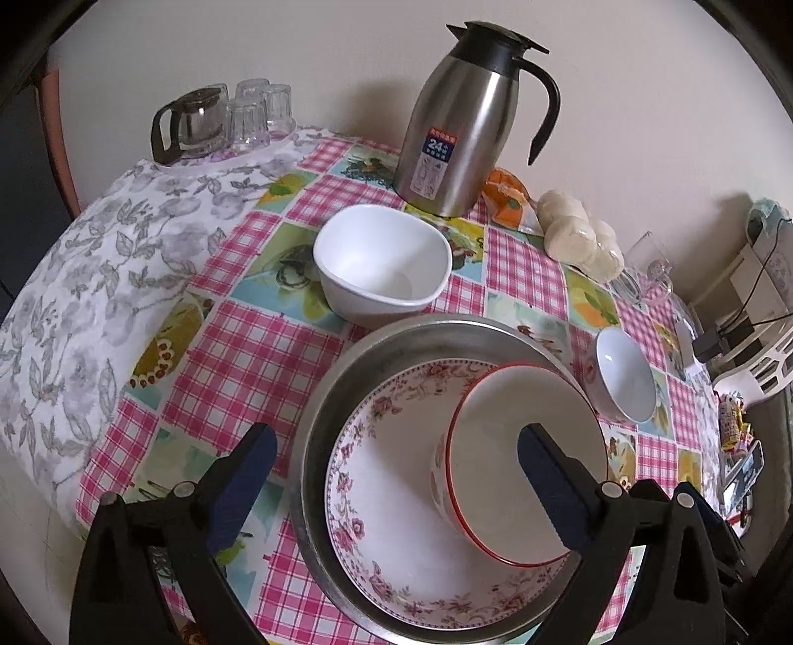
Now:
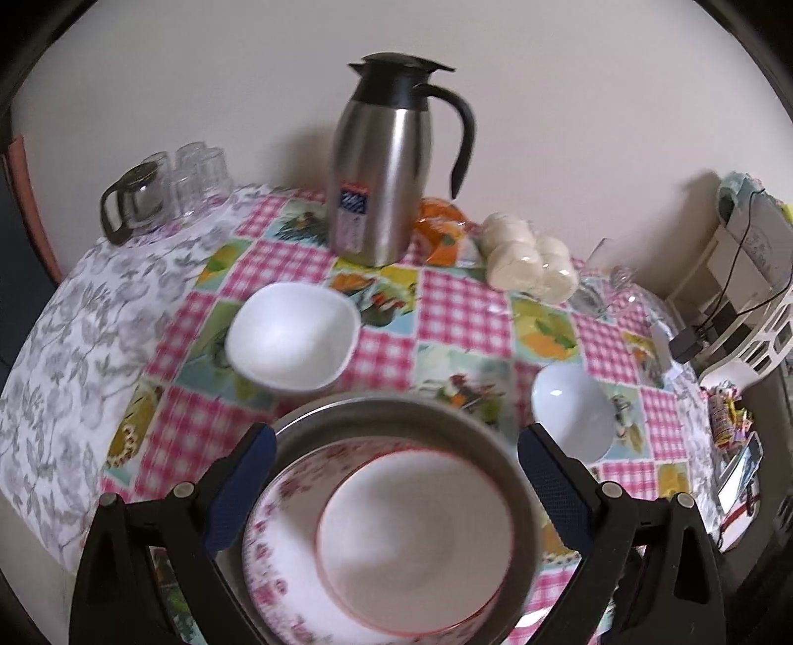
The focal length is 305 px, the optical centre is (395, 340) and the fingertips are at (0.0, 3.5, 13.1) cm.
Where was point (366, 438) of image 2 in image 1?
[463, 360]
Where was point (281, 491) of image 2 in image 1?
[373, 411]
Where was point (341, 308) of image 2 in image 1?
[431, 238]
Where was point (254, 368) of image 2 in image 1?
[347, 277]
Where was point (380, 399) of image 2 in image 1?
[475, 324]
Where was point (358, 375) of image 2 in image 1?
[434, 310]
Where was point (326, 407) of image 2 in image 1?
[425, 323]
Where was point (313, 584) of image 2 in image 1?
[395, 527]
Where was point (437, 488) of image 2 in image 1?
[547, 408]
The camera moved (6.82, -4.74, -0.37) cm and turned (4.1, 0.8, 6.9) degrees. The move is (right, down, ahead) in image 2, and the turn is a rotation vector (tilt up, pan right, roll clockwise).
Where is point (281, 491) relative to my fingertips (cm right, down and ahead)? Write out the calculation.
Match in image 1: (373, 411)
Lens distortion: too large to triangulate
Depth by eye ≈ 18.0 cm
Right of the camera ≈ -7.8 cm
Down from the camera ≈ 10.3 cm
From the fingertips = (right, down, depth) - fingertips = (-7.8, 10.3, 18.0) - (0.0, 3.5, 13.1) = (-7.8, 6.8, 4.9) cm
Between the fingers? no
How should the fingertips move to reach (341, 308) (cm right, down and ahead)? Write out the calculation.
Match in image 1: (431, 238)
Lens distortion: small
Without the rotation = (431, 238) rotated by (-4.1, -0.8, -6.9) degrees = (415, 259)
Shift in x = 415 - 341 = 74 px
Pixels from centre = 415 - 395 = 20 px
Depth = (focal length * move right - pixels from centre * move ahead) / shift = (305 * 6.82 - 20 * (-0.37)) / 74 = (2080.1 - (-7.4)) / 74 = 2087.5 / 74 = 28.2 cm
Right of the camera ≈ -5.1 cm
Down from the camera ≈ -3.1 cm
From the fingertips = (right, down, depth) - fingertips = (-5.1, -3.1, 28.2) - (0.0, 3.5, 13.1) = (-5.1, -6.6, 15.1) cm
Between the fingers? no
